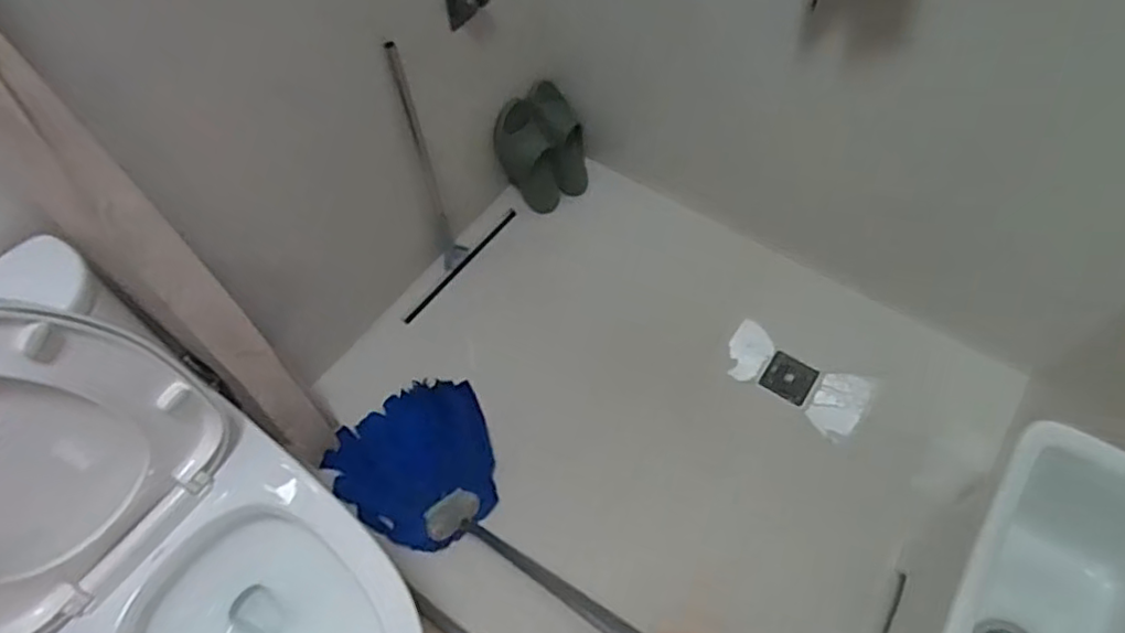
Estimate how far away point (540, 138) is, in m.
1.504
